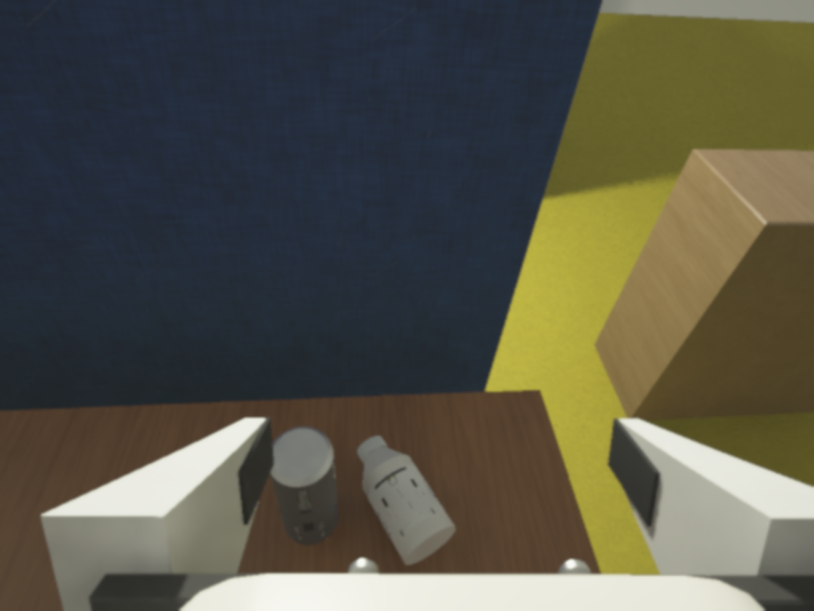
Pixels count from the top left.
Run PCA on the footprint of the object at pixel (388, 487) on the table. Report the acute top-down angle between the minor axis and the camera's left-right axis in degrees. 35 degrees
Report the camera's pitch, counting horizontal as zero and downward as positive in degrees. 45 degrees
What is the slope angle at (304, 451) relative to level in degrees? 0 degrees
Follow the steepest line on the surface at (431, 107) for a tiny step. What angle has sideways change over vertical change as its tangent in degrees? 0 degrees
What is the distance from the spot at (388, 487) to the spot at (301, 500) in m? 0.097 metres
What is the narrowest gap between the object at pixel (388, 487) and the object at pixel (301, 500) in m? 0.028 metres
